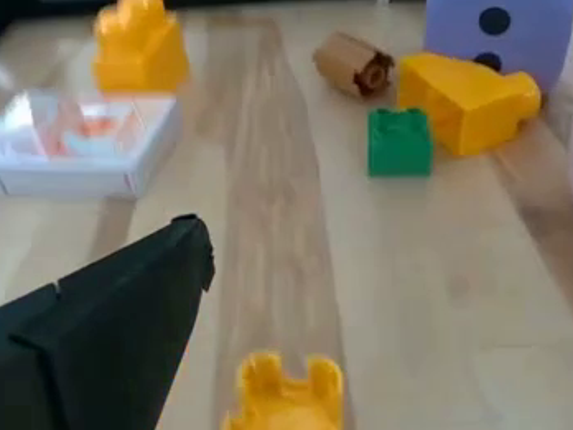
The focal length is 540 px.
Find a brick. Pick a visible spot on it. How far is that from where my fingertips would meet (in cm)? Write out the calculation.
Where the fingertips would meet: pixel (400, 242), depth ≈ 10.9 cm
Brick: pixel (285, 396), depth ≈ 16.9 cm
Ahead = object depth − fingertip depth = 16.9 − 10.9 = 6.0 cm
Right of the fingertips ≈ -3.0 cm
Down from the fingertips ≈ 5.9 cm
Distance = √(ahead² + right² + down²) = √(6.0² + (-3.0)² + 5.9²) = 8.9 cm
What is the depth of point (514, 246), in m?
0.23
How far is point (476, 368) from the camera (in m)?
0.19
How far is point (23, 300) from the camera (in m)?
0.07
